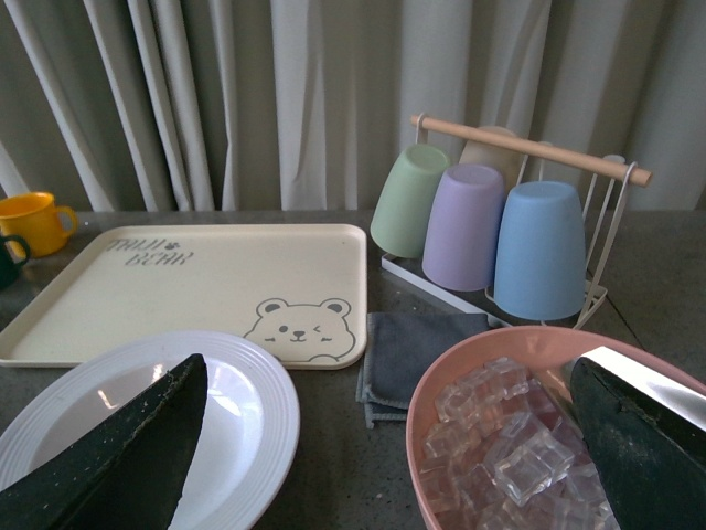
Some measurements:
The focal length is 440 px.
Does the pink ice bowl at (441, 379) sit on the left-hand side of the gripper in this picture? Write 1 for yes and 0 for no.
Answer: 0
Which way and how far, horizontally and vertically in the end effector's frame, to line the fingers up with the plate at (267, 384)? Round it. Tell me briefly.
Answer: Go 3 inches to the left and 7 inches down.
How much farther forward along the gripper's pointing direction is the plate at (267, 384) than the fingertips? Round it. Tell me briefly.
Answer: 7 inches from the fingertips.
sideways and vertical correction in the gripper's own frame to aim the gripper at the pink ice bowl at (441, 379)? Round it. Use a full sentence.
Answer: Move the gripper 2 inches to the right and 5 inches down.
